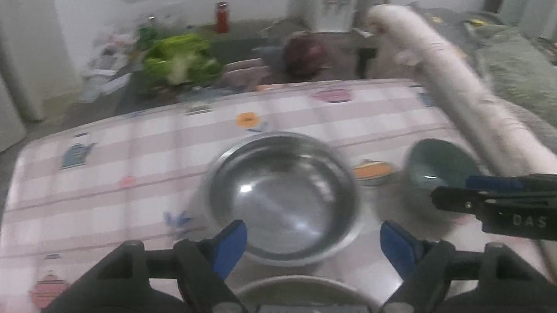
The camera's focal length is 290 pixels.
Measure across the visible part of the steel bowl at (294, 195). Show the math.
True size ≈ 16.3 cm
Edges: (202, 190), (358, 206)
Size in pixels = √((358 − 202)² + (206 − 190)²) = 157 px
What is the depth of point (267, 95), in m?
0.485
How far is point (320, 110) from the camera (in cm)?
47.2
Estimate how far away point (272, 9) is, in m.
1.870
